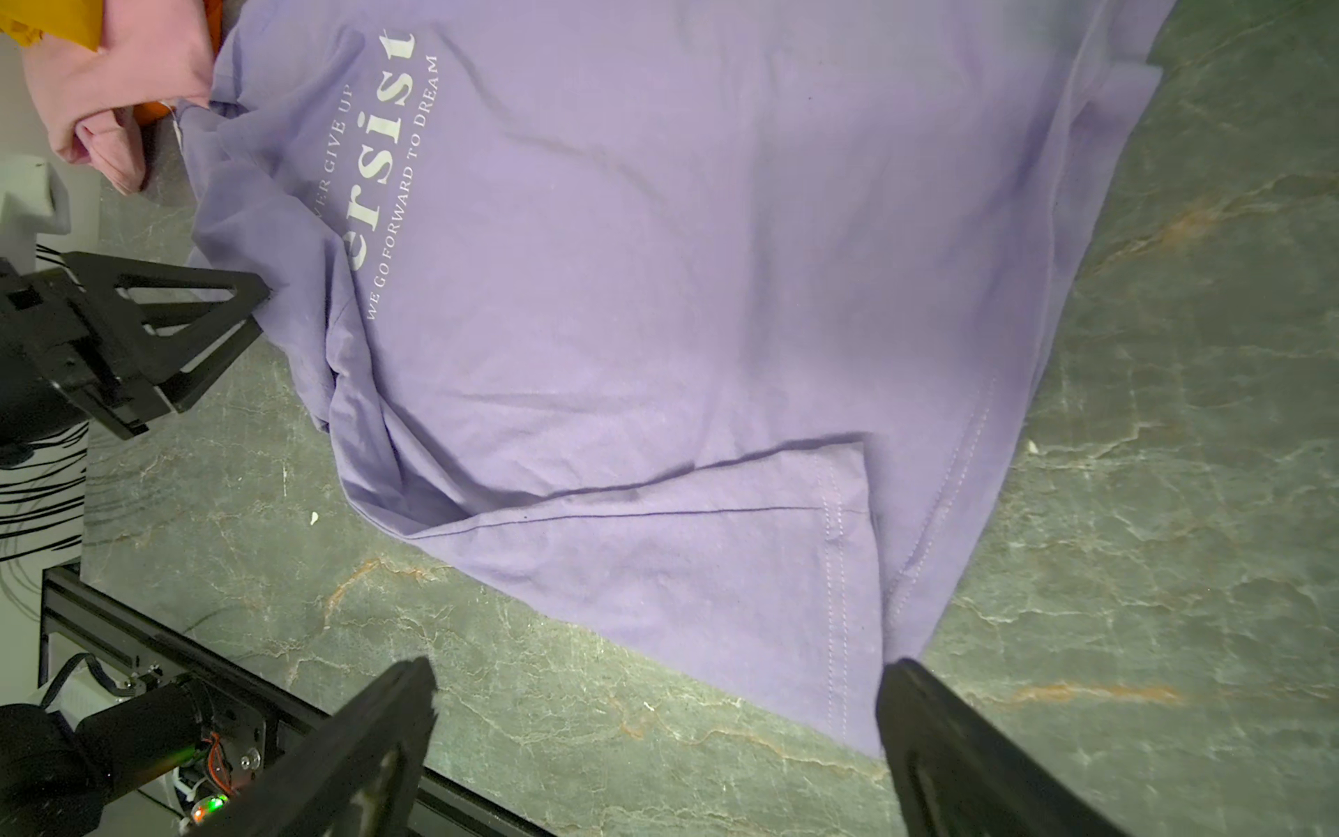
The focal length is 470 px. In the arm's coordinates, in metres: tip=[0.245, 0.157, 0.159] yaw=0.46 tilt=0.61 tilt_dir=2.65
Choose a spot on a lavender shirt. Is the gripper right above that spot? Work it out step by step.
Lavender shirt: at (667, 259)
Where the gripper would land: (770, 534)
Gap right in the image ≈ -0.055 m
Gap up in the image ≈ 0.134 m
Image right, in the arm's axes = (cos(yaw), sin(yaw)) = (cos(0.46), sin(0.46)) = (0.896, 0.444)
Image up, in the arm's axes = (-sin(yaw), cos(yaw)) = (-0.444, 0.896)
Move = gap right · image right + gap up · image up = -0.055 · (0.896, 0.444) + 0.134 · (-0.444, 0.896) = (-0.109, 0.096) m
New position = tip + move = (0.245, 0.157) + (-0.109, 0.096) = (0.136, 0.253) m
Length of the move = √((-0.109)² + 0.096²) = 0.145 m
Lined up (within 0.02 m)? 0.145 ≥ 0.02, so no
